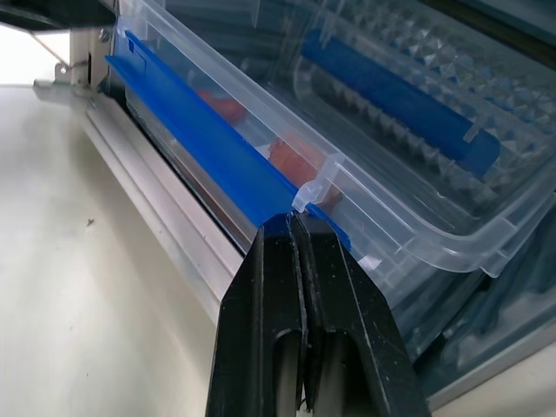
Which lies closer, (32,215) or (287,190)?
(287,190)

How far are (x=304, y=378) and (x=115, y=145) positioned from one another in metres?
0.193

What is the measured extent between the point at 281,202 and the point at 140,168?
110 millimetres

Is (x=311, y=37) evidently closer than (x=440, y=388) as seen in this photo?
No

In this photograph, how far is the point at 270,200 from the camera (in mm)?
128

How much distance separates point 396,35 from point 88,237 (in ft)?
0.915

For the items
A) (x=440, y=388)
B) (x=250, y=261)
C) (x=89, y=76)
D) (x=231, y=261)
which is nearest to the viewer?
(x=250, y=261)

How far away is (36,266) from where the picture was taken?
6.84 inches

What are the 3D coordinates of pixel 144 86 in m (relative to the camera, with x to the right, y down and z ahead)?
(-0.070, -0.065, 0.184)

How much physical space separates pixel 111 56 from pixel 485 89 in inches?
10.39

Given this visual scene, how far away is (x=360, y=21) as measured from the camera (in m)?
0.297

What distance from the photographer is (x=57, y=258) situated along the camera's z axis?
0.590 ft

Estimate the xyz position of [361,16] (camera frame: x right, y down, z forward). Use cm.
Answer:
(7.6, -16.4, 29.5)

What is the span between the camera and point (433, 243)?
0.338ft

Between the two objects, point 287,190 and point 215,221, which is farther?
point 215,221

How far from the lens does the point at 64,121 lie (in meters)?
0.257

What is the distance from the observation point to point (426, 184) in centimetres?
28.7

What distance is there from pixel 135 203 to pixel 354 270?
0.150 m

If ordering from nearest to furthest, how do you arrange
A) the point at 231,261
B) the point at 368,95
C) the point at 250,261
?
the point at 250,261 < the point at 231,261 < the point at 368,95

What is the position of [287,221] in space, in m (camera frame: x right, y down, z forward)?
(0.004, 0.004, 0.091)

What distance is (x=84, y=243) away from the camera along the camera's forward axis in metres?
0.191

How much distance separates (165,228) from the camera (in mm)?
174

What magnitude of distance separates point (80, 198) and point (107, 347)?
100 mm
